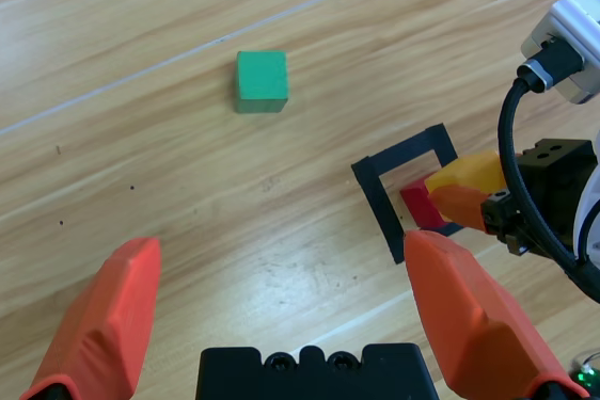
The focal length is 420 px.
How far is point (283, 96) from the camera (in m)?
0.344
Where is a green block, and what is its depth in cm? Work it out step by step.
Position in the image: (262, 70)
Endpoints: (262, 51), (262, 112)
Span in pixels = 112 - 51 = 61 px
Physical span ≈ 5.0 cm
Distance = focal length · physical span / span in pixels = 420 · 5.0 / 61 = 34.4 cm
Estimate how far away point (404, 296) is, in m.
0.396
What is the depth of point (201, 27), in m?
0.377
